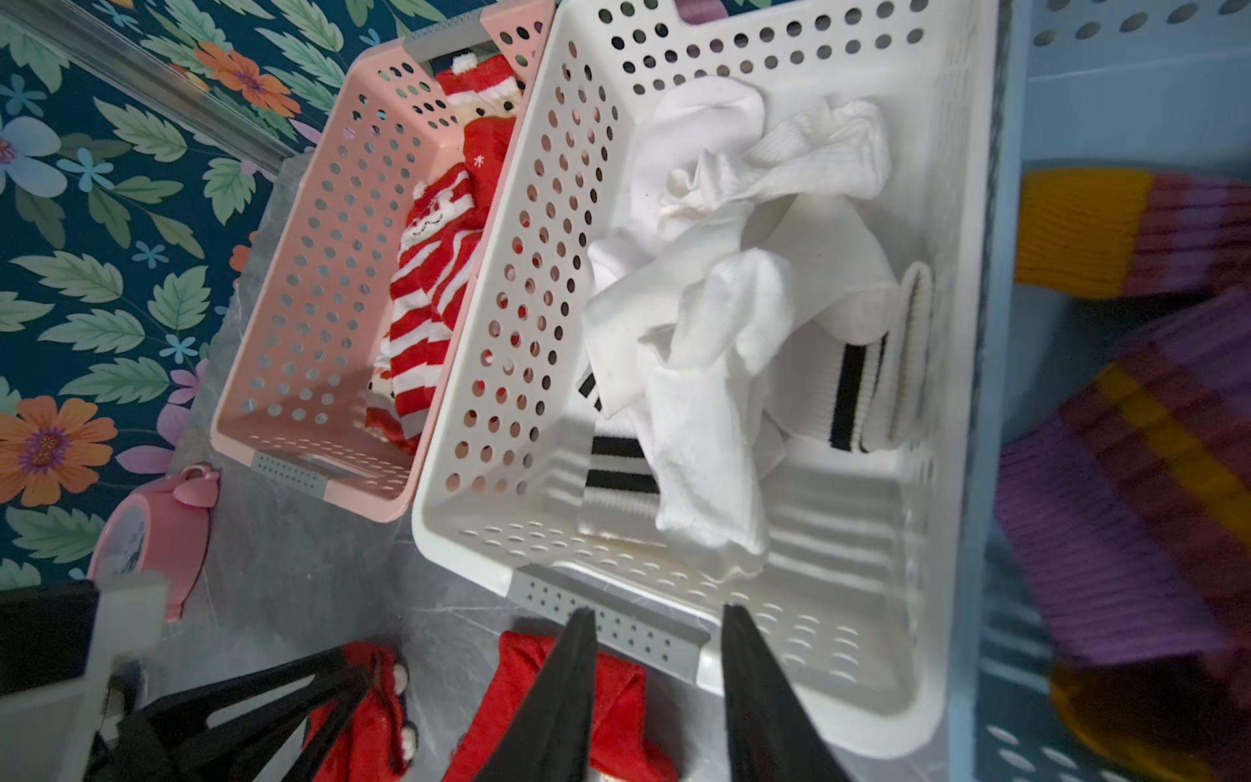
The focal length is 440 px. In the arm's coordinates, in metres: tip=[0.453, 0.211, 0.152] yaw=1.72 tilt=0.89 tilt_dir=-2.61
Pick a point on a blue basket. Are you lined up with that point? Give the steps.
Blue basket: pixel (1122, 79)
Spot straight below the gripper: (760, 588)
Gap right in the picture ≈ 0.179 m
Gap up in the picture ≈ 0.205 m
Picture right, in the arm's axes = (cos(yaw), sin(yaw)) = (cos(1.72), sin(1.72)) = (-0.149, 0.989)
Picture up, in the arm's axes = (-sin(yaw), cos(yaw)) = (-0.989, -0.149)
Move = gap right × picture right + gap up × picture up = 0.179 × (-0.149, 0.989) + 0.205 × (-0.989, -0.149) = (-0.229, 0.146) m
Goal = tip + move = (0.453, 0.211) + (-0.229, 0.146) = (0.224, 0.357) m
Length of the move = √((-0.229)² + 0.146²) = 0.272 m
Lined up (within 0.02 m)? 0.272 ≥ 0.02, so no
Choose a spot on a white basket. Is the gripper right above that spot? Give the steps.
White basket: pixel (849, 598)
Spot straight below the gripper: (760, 588)
Gap right in the picture ≈ 0.037 m
Gap up in the picture ≈ -0.003 m
Picture right, in the arm's axes = (cos(yaw), sin(yaw)) = (cos(1.72), sin(1.72)) = (-0.149, 0.989)
Picture up, in the arm's axes = (-sin(yaw), cos(yaw)) = (-0.989, -0.149)
Move = gap right × picture right + gap up × picture up = 0.037 × (-0.149, 0.989) + (-0.003) × (-0.989, -0.149) = (-0.003, 0.037) m
Goal = tip + move = (0.453, 0.211) + (-0.003, 0.037) = (0.450, 0.248) m
Length of the move = √((-0.003)² + 0.037²) = 0.037 m
Lined up (within 0.02 m)? 0.037 ≥ 0.02, so no
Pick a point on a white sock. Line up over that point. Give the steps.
White sock: pixel (823, 153)
Spot straight below the gripper: (760, 588)
Gap right in the picture ≈ 0.051 m
Gap up in the picture ≈ 0.186 m
Picture right, in the arm's axes = (cos(yaw), sin(yaw)) = (cos(1.72), sin(1.72)) = (-0.149, 0.989)
Picture up, in the arm's axes = (-sin(yaw), cos(yaw)) = (-0.989, -0.149)
Move = gap right × picture right + gap up × picture up = 0.051 × (-0.149, 0.989) + 0.186 × (-0.989, -0.149) = (-0.192, 0.023) m
Goal = tip + move = (0.453, 0.211) + (-0.192, 0.023) = (0.261, 0.234) m
Length of the move = √((-0.192)² + 0.023²) = 0.193 m
Lined up before moving (within 0.02 m)? 0.193 ≥ 0.02, so no
